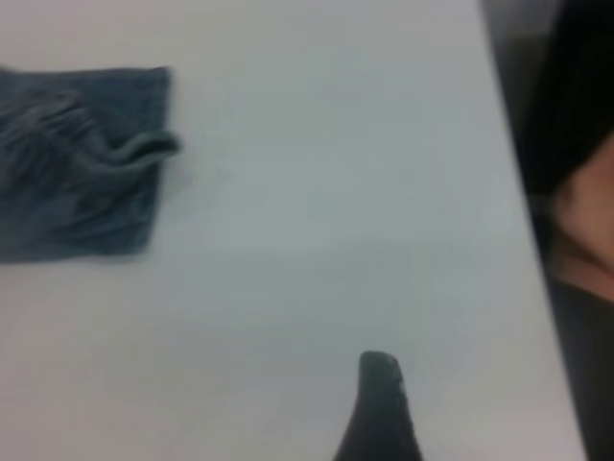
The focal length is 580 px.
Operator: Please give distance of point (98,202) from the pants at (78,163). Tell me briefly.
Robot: It comes to 48mm.
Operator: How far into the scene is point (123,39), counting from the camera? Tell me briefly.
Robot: It's 633mm away.
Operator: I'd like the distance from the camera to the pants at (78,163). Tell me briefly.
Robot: The pants at (78,163) sits about 448mm away.
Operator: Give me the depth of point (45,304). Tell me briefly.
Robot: I'd estimate 457mm.
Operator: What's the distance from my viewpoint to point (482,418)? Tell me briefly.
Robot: Around 411mm.
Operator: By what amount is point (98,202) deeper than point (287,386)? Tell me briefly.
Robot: 66mm behind.
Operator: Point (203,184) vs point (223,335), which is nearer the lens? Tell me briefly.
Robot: The closer one is point (223,335).
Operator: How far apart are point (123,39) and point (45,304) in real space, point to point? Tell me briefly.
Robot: Best guess: 318mm.
